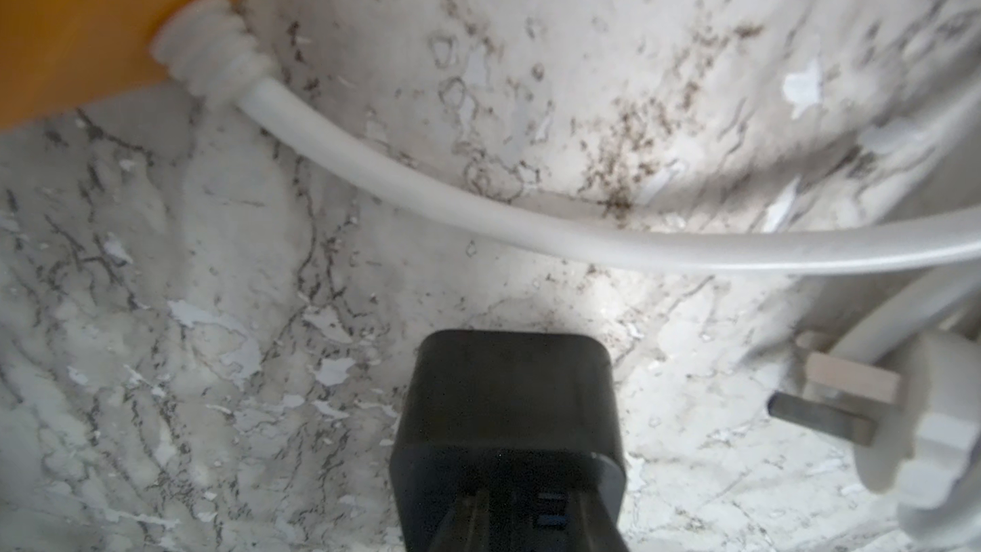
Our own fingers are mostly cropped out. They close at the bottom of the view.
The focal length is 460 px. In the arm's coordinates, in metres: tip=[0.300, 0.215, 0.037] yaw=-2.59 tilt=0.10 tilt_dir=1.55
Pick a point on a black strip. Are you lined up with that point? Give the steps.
Black strip: at (509, 397)
Going straight down, the gripper lands at: (516, 524)
Error right in the image ≈ -0.003 m
Error up in the image ≈ 0.020 m
Image right, in the arm's axes = (cos(yaw), sin(yaw)) = (cos(-2.59), sin(-2.59)) = (-0.852, -0.524)
Image up, in the arm's axes = (-sin(yaw), cos(yaw)) = (0.524, -0.852)
Move = error right × image right + error up × image up = -0.003 × (-0.852, -0.524) + 0.020 × (0.524, -0.852) = (0.013, -0.015) m
New position = tip + move = (0.300, 0.215) + (0.013, -0.015) = (0.313, 0.200) m
Length of the move = √(0.013² + (-0.015)²) = 0.01985 m
Lined up (within 0.02 m)? 0.01985 < 0.02, so yes
